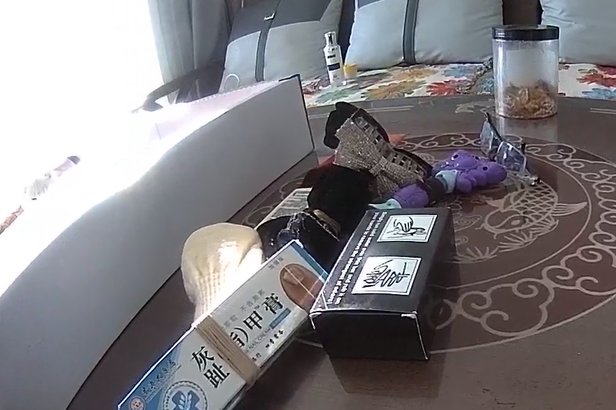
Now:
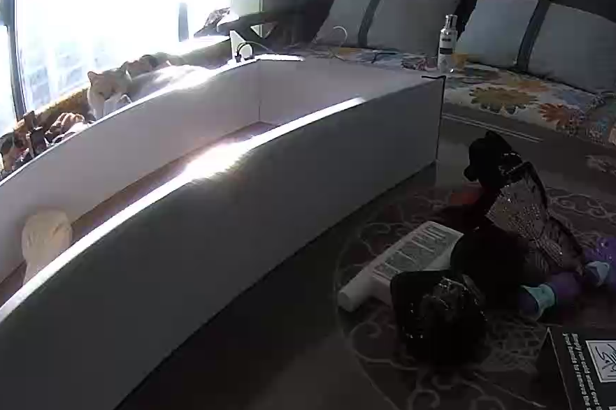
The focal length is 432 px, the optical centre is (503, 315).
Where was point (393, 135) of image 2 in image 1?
[262, 134]
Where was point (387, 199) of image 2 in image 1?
[271, 189]
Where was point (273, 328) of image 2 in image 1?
[180, 305]
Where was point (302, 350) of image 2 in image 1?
hidden
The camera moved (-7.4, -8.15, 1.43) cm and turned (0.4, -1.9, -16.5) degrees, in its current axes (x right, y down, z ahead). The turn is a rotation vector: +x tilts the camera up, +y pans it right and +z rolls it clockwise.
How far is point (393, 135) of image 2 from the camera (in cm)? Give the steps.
Same point in image 1: (262, 134)
Lens distortion: too large to triangulate
Depth ~ 36.2 cm
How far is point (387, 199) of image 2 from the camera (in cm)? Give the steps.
Same point in image 1: (271, 189)
Lens distortion: too large to triangulate
Depth ~ 38.3 cm
